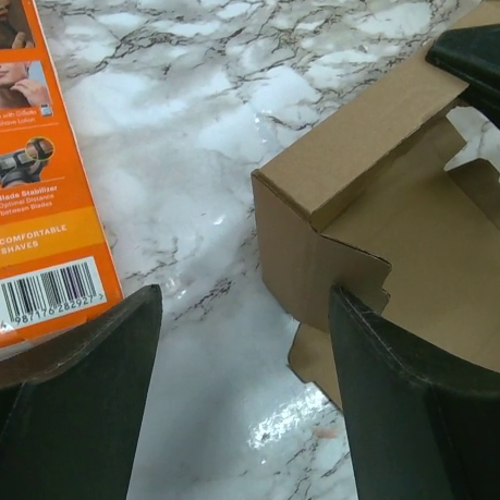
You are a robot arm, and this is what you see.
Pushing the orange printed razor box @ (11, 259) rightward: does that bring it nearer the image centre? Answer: Yes.
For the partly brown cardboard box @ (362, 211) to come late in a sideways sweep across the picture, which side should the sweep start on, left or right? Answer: Left.
